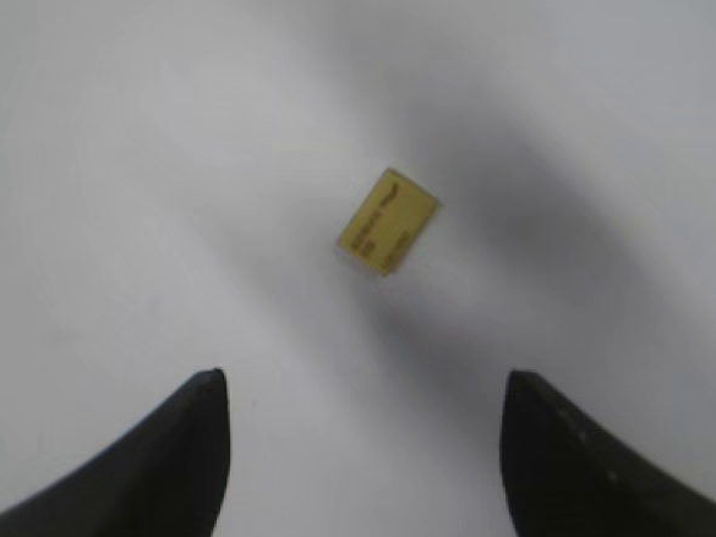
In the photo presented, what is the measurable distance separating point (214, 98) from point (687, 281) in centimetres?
17.8

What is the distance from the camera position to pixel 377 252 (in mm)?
208

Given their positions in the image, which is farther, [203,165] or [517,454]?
[203,165]

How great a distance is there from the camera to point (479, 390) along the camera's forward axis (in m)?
0.22

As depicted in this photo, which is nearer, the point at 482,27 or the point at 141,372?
the point at 482,27

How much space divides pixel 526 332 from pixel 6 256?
0.634ft

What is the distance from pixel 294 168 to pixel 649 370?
0.15 metres

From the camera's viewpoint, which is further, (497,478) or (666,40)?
(497,478)

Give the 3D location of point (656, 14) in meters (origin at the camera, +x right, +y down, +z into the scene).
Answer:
(0.099, -0.084, 0.200)

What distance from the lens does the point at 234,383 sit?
228mm

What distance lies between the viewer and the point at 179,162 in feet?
0.70

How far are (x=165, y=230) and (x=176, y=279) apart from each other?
0.061 feet

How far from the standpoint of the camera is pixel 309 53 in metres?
0.21

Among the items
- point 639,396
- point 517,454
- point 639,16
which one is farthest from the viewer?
point 639,396

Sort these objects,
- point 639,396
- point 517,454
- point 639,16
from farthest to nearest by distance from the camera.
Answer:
point 639,396 → point 639,16 → point 517,454

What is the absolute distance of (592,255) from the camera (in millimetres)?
214

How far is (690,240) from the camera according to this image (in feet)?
0.69

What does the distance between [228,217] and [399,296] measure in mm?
69

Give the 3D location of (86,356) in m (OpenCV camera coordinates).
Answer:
(-0.103, 0.033, 0.229)

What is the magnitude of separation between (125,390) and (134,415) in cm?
1.0

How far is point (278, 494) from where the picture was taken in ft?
0.77

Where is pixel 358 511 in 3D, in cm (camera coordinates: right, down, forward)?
(0.0, 9.4, 23.5)

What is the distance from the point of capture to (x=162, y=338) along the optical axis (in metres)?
0.23
